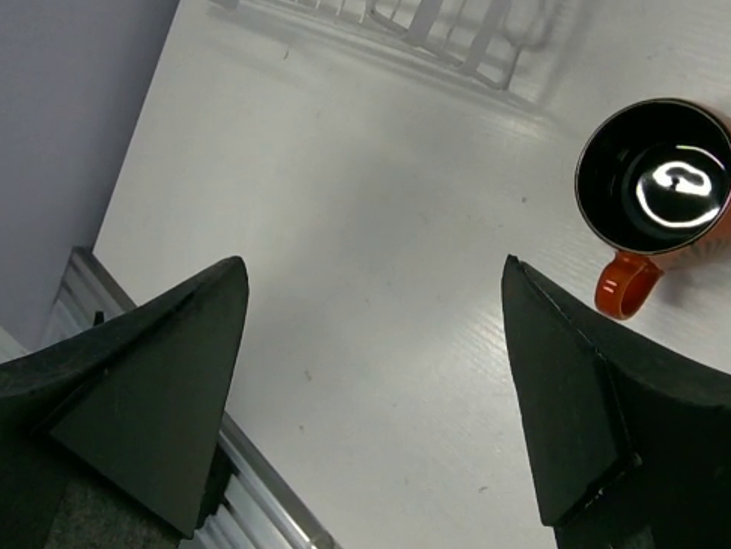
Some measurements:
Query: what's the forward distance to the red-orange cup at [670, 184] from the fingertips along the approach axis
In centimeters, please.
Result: I'd say 11.9 centimeters.
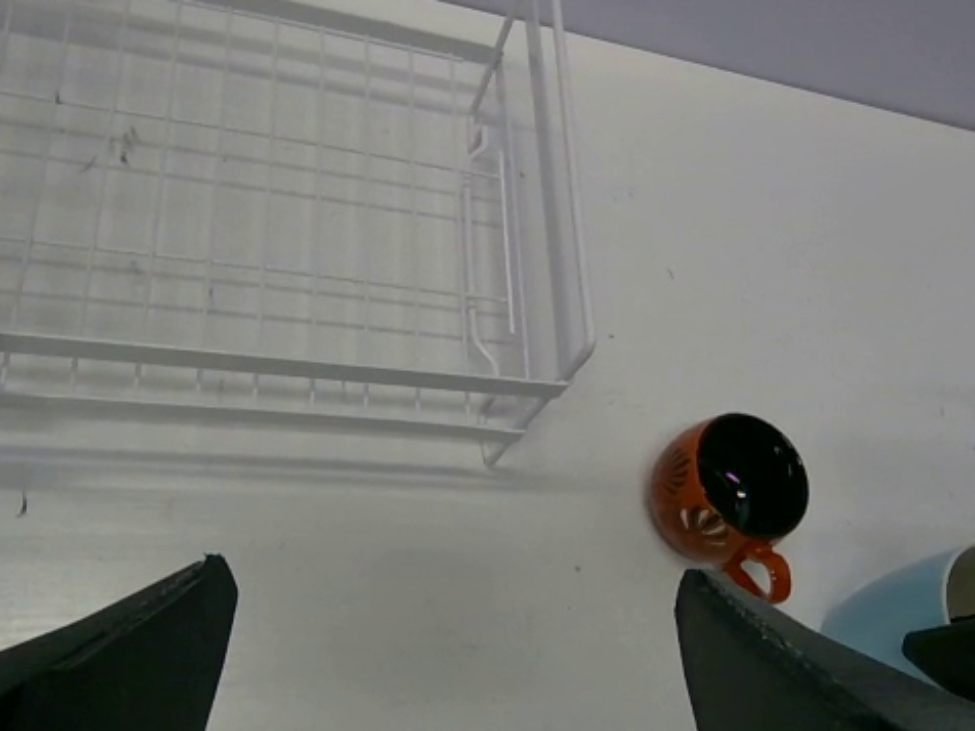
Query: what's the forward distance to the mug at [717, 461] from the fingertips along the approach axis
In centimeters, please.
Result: I'd say 23.3 centimeters.
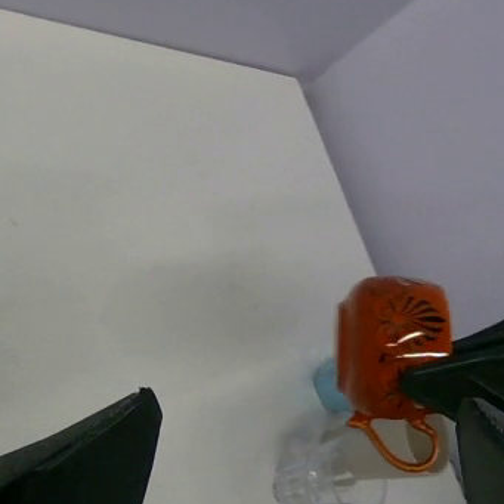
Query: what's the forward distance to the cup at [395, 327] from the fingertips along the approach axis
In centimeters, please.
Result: I'd say 11.6 centimeters.
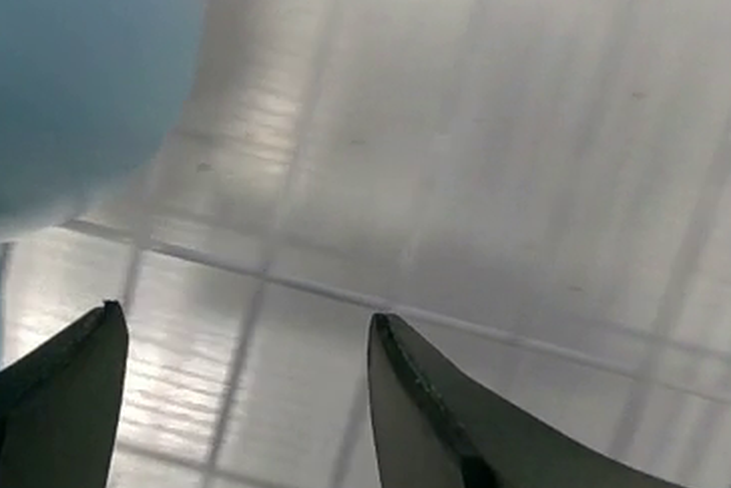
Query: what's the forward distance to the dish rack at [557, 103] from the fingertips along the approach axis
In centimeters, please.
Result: I'd say 6.4 centimeters.
